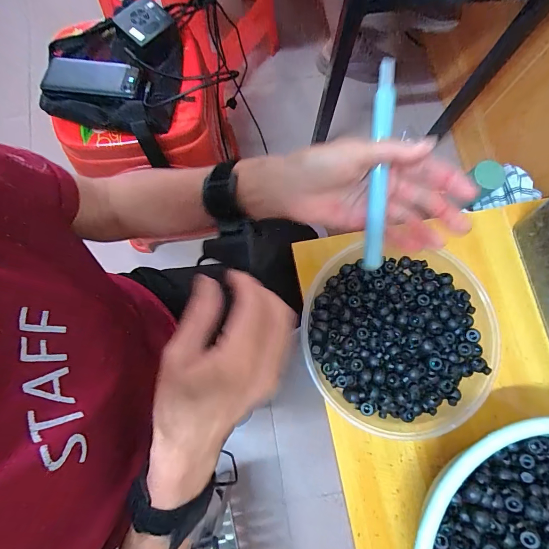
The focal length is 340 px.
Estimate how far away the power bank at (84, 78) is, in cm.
54.3
